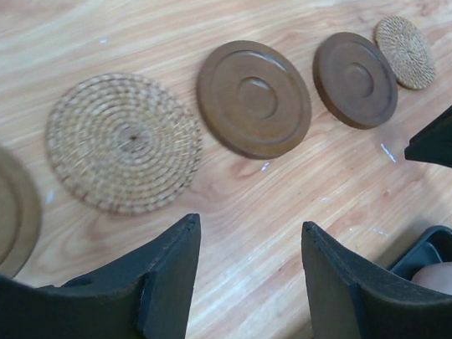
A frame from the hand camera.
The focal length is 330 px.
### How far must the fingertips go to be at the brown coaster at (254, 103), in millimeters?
Around 166 millimeters, I'd say.

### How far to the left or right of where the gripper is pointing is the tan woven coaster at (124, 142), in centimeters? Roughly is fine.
That's 9 centimeters left.

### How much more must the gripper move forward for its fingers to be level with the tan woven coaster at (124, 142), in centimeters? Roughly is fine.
Approx. 9 centimeters.

